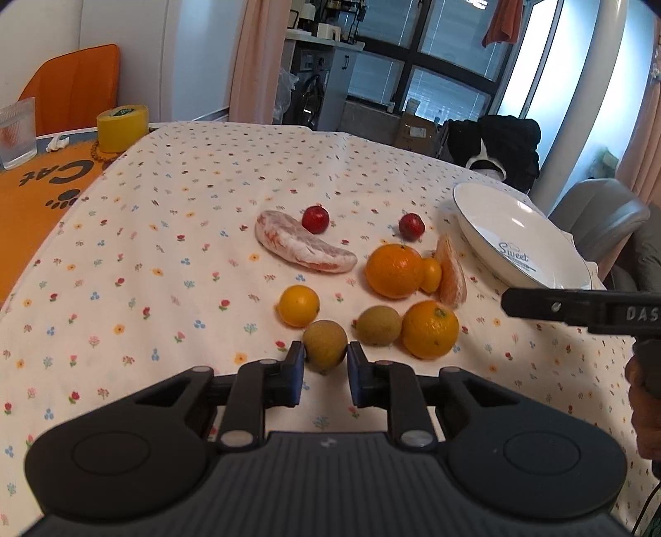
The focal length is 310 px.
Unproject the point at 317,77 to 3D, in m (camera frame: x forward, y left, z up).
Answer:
(1.628, 0.061, 1.234)

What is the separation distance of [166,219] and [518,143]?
1.296 meters

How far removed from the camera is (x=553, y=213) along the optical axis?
1082mm

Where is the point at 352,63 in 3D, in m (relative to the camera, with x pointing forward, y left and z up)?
(2.132, -0.206, 1.790)

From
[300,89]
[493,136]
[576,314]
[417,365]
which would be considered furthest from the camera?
[300,89]

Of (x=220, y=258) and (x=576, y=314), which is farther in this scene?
(x=220, y=258)

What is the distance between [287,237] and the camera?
222mm

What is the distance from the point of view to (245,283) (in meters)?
0.208

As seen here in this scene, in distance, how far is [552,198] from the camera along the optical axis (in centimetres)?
107.8

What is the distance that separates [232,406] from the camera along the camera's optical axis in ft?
0.235

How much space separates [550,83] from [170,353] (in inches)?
80.39

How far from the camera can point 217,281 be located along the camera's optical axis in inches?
7.96

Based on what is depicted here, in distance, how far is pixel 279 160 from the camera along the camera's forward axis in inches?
14.33

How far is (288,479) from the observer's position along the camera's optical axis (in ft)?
0.156

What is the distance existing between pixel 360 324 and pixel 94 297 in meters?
0.182

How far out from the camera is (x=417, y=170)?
45.2 cm

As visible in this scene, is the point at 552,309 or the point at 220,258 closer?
the point at 552,309

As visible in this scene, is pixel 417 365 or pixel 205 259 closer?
pixel 417 365

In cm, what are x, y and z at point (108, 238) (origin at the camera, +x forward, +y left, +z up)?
(20.6, 18.1, 3.1)

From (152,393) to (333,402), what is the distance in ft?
0.353

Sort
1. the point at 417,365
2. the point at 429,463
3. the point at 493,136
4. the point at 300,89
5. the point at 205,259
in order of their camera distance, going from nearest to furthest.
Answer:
1. the point at 429,463
2. the point at 417,365
3. the point at 205,259
4. the point at 493,136
5. the point at 300,89

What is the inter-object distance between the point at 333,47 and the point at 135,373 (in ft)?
7.155

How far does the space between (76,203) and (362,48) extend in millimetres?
2806
